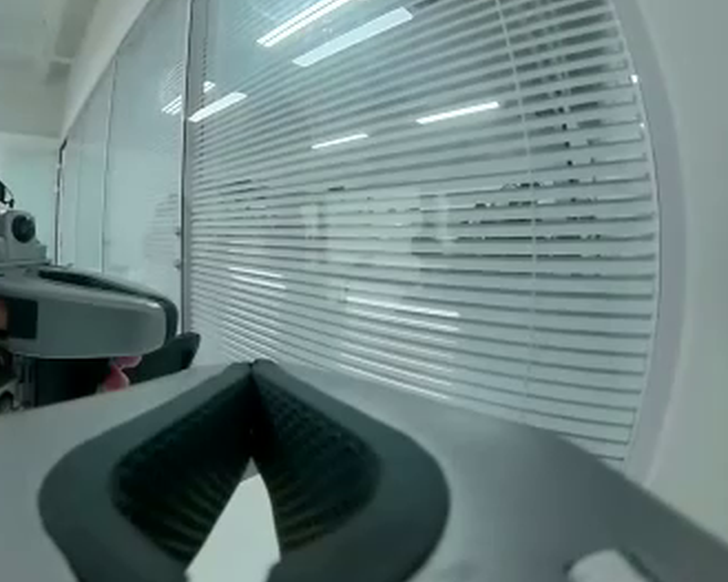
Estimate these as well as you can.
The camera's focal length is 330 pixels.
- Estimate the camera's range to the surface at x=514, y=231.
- 48.2 centimetres.
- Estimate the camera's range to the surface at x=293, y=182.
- 69.3 centimetres.
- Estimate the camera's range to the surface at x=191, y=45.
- 84.0 centimetres.
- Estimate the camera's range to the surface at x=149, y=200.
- 115.4 centimetres.
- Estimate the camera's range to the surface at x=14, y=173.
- 271.7 centimetres.
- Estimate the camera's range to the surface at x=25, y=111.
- 256.4 centimetres.
